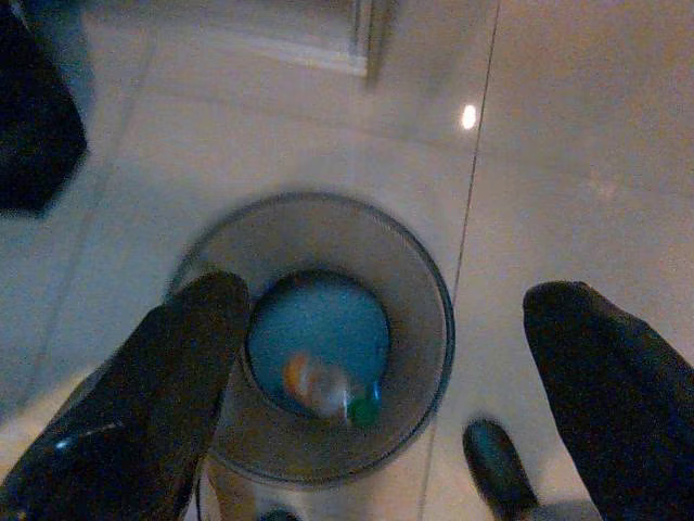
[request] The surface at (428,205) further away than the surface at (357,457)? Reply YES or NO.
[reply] YES
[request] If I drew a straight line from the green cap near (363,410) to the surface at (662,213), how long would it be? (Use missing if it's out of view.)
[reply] about 53.3 centimetres
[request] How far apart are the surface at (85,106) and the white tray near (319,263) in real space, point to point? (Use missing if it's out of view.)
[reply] missing
